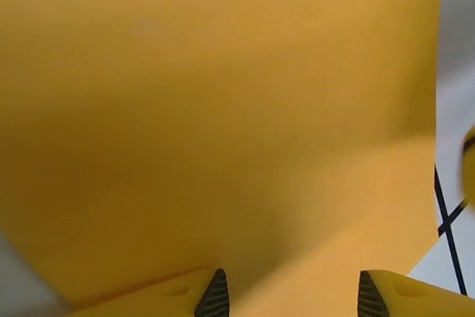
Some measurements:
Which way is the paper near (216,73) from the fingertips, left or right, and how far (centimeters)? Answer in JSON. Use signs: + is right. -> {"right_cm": -1.7}
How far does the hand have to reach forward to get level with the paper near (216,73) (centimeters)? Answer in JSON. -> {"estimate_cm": 1.6}
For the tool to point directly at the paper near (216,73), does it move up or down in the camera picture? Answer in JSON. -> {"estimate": "up"}
